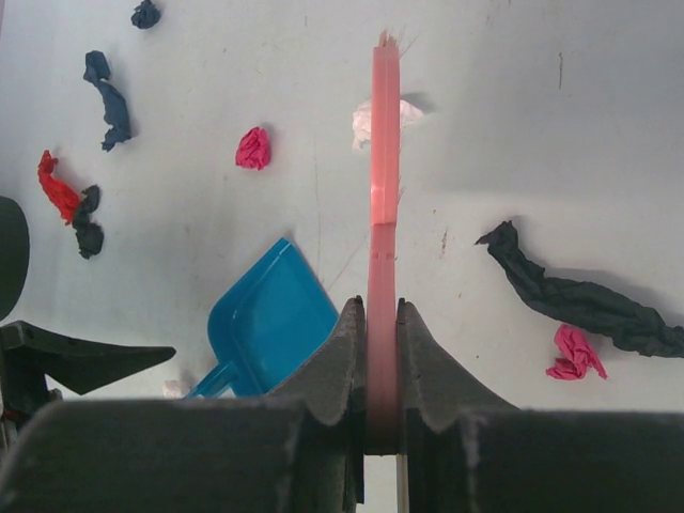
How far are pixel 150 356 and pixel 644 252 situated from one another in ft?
1.234

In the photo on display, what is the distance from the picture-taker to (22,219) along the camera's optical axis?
2.235 feet

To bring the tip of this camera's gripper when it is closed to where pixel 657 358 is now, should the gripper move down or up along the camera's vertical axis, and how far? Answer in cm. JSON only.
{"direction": "down", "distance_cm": 4.3}

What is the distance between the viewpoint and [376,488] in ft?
1.135

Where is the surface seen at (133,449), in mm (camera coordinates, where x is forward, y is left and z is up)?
(34, 15, -14)

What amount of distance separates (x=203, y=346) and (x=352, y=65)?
11.67 inches

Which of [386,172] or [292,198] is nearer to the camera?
[386,172]

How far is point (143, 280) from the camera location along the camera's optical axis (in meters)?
0.524

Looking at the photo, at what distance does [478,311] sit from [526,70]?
0.172 m

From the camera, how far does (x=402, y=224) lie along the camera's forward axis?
1.156 feet

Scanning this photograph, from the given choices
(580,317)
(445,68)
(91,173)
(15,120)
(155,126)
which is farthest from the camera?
(15,120)

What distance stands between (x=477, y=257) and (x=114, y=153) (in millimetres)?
464

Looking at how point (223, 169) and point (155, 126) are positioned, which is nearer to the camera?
point (223, 169)

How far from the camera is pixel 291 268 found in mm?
408

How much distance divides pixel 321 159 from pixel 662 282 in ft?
0.895

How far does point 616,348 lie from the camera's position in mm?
263

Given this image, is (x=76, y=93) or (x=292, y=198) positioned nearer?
(x=292, y=198)

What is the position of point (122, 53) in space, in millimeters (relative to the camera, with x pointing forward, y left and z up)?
(588, 266, 248)

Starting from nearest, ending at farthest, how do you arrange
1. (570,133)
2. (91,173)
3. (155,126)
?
1. (570,133)
2. (155,126)
3. (91,173)

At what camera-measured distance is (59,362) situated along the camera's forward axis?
1.141ft

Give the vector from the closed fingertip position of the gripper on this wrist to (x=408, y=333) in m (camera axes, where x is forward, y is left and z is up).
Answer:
(-0.036, -0.003, -0.002)

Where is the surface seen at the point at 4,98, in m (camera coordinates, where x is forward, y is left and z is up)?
(0.756, 0.513, 0.242)

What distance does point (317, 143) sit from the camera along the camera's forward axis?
40.5 centimetres

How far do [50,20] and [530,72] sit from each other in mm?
701

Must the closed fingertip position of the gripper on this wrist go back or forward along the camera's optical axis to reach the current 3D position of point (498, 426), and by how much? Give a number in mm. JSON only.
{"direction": "back", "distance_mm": 112}

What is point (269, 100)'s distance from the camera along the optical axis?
0.443 metres

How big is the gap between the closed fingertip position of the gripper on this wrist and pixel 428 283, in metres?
0.195
